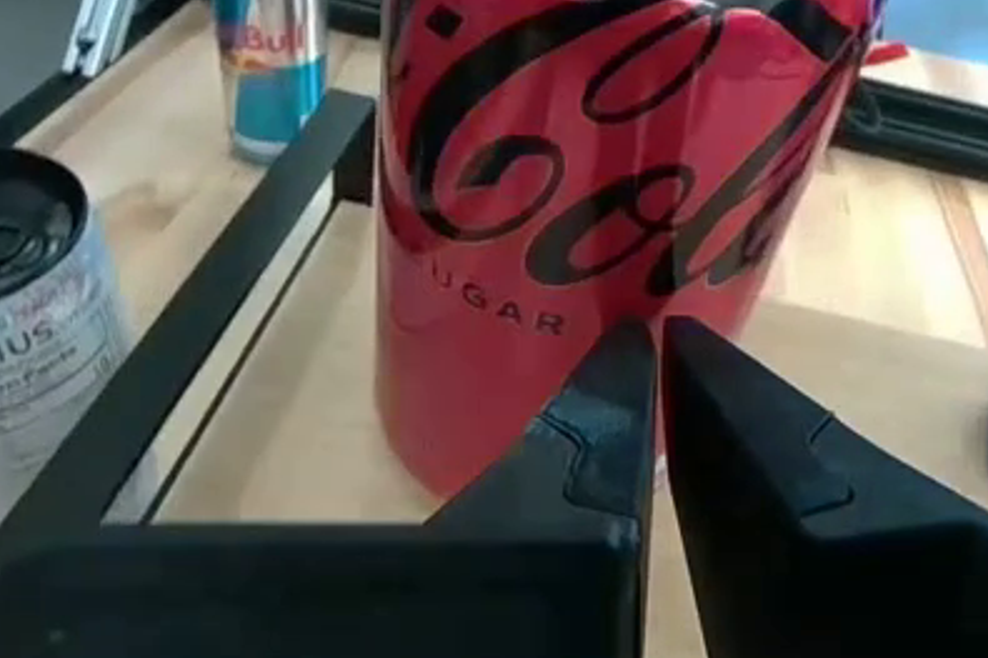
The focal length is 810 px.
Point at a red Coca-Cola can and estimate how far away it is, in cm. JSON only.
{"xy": [626, 151], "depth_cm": 10.0}
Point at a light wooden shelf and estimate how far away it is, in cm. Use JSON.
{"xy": [301, 451], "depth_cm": 15.6}
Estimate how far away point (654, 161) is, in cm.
10.1
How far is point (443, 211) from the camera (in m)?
0.113
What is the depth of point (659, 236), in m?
0.109
